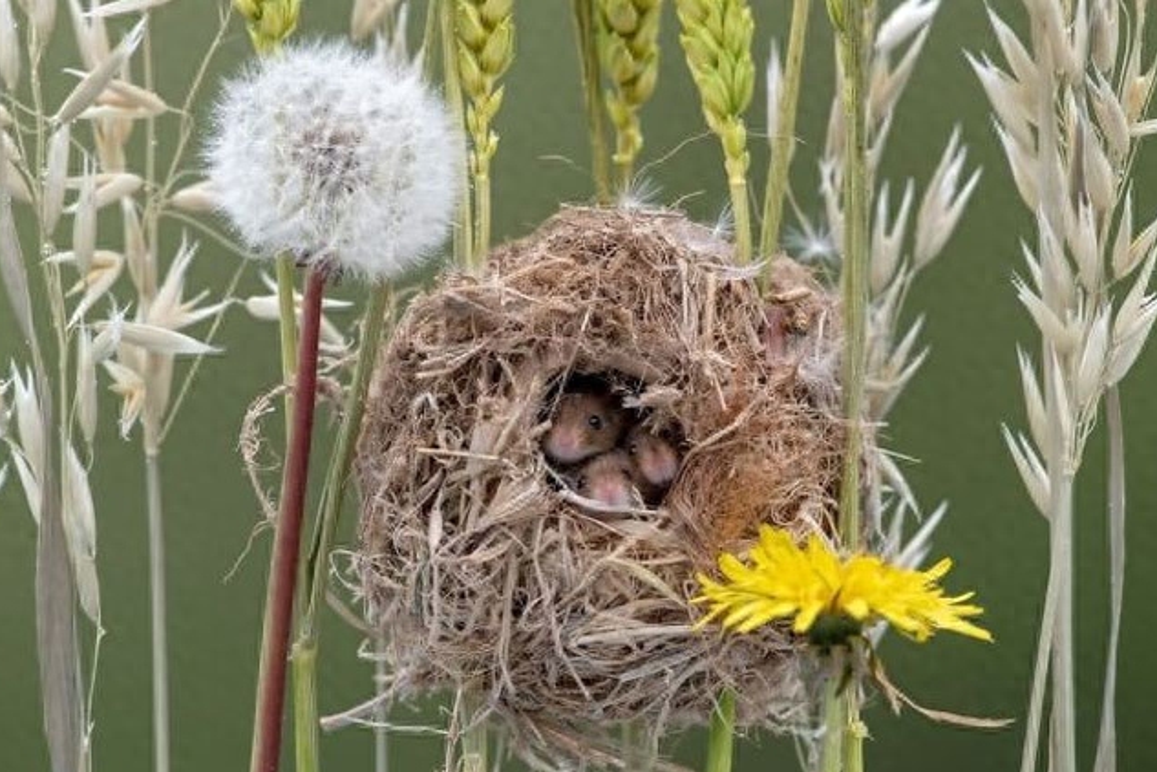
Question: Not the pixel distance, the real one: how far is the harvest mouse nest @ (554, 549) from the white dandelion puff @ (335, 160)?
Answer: around 7.9 centimeters

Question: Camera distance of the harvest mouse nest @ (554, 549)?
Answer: around 55.4 centimeters

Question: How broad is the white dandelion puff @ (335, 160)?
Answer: around 4.5 centimeters

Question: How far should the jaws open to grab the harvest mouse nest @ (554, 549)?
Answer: around 9.6 centimeters

